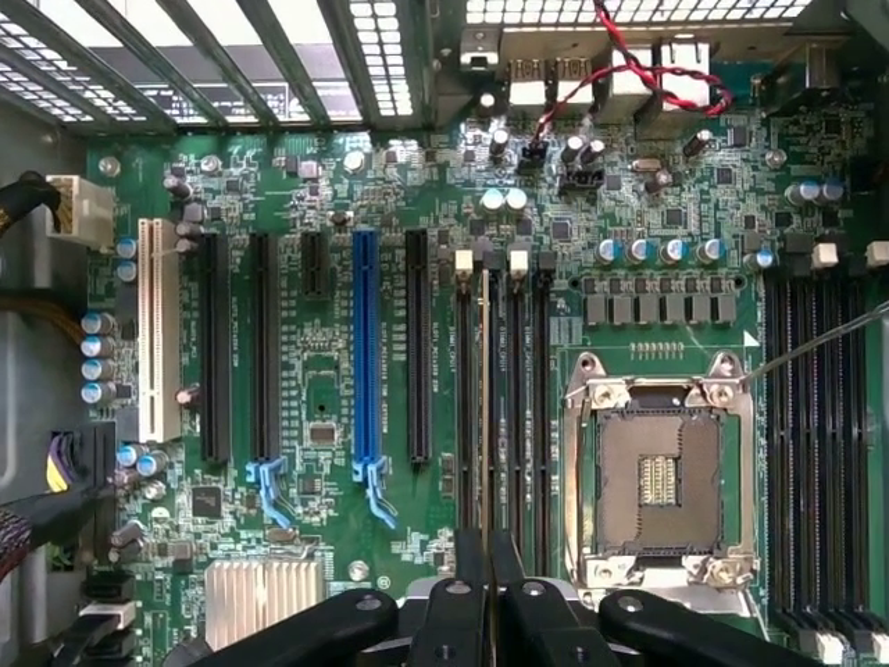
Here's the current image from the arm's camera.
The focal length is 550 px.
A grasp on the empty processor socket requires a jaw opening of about 0.049 meters.
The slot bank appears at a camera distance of 0.218 meters.
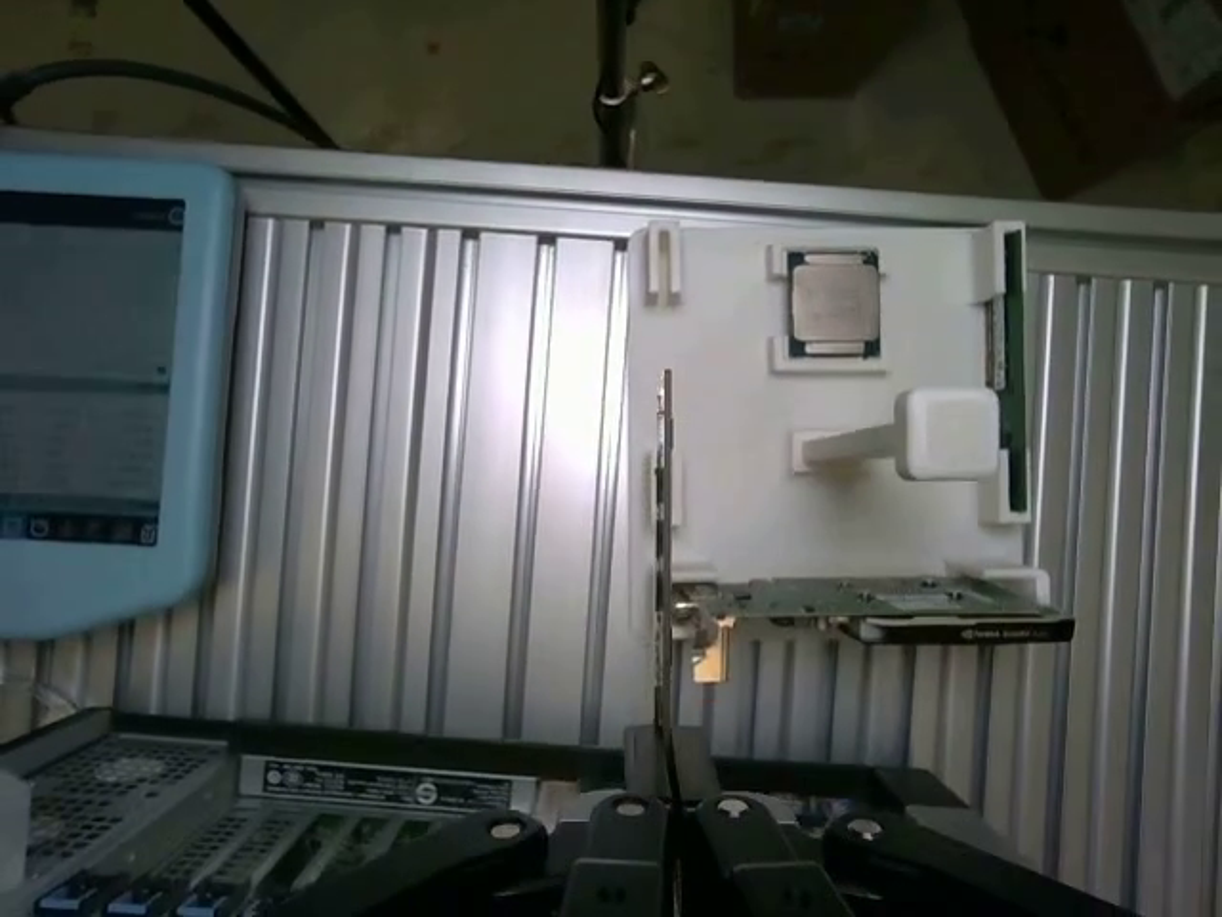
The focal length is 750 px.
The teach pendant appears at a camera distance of 0.352 meters.
